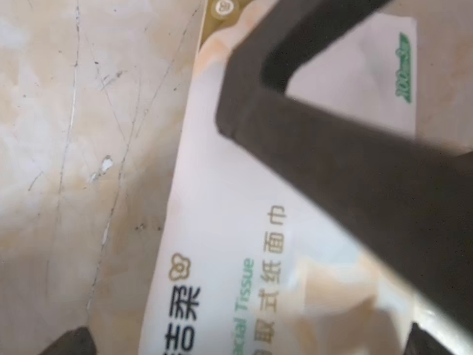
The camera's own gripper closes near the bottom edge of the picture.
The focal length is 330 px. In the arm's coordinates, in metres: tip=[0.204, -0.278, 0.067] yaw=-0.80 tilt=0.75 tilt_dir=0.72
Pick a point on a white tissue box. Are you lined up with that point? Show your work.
White tissue box: at (225, 278)
Spot straight below the gripper: (241, 344)
Gap right in the picture ≈ -0.005 m
Gap up in the picture ≈ 0.018 m
Picture right, in the arm's axes = (cos(yaw), sin(yaw)) = (cos(-0.80), sin(-0.80)) = (0.697, -0.717)
Picture up, in the arm's axes = (-sin(yaw), cos(yaw)) = (0.717, 0.697)
Move = gap right × picture right + gap up × picture up = -0.005 × (0.697, -0.717) + 0.018 × (0.717, 0.697) = (0.009, 0.016) m
Goal = tip + move = (0.204, -0.278) + (0.009, 0.016) = (0.213, -0.262) m
Distance to move = √(0.009² + 0.016²) = 0.018 m
Lined up (within 0.02 m)? 0.018 < 0.02, so yes
